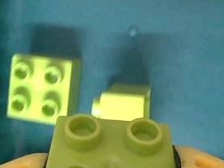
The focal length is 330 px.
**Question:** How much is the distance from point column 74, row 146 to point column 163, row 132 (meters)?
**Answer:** 0.022 meters

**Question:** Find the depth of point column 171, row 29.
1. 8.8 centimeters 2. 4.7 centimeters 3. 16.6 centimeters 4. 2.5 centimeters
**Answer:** 3. 16.6 centimeters

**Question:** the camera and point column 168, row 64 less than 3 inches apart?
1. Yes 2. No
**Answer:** 2. No

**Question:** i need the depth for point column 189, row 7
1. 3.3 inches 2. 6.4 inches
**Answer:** 2. 6.4 inches

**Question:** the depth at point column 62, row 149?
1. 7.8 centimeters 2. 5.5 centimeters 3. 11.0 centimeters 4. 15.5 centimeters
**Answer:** 1. 7.8 centimeters

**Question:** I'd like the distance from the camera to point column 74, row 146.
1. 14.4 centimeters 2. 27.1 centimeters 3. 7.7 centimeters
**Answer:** 3. 7.7 centimeters

